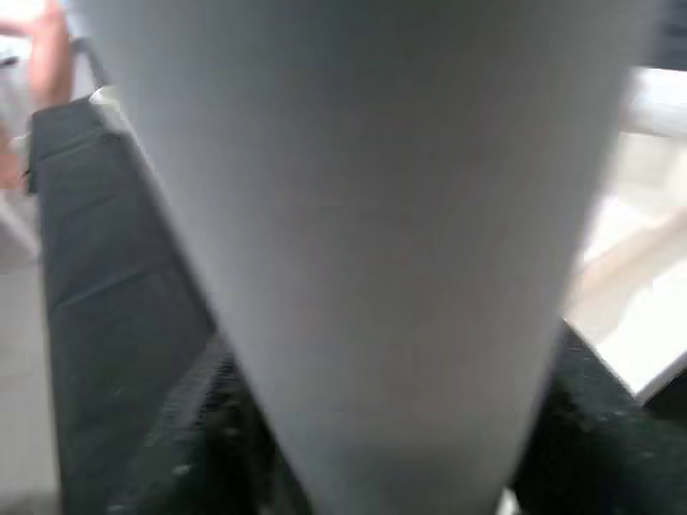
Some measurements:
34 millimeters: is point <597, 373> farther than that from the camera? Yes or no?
Yes.
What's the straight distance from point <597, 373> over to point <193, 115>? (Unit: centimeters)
Somewhere around 6.3 centimeters.
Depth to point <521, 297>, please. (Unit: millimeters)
Close to 50 millimeters.
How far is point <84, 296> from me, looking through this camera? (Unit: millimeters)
The depth is 306 millimeters.
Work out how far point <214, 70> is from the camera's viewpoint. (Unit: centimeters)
I'd estimate 4.0 centimeters.
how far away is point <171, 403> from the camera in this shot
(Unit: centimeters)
Estimated at 6.7 centimeters.
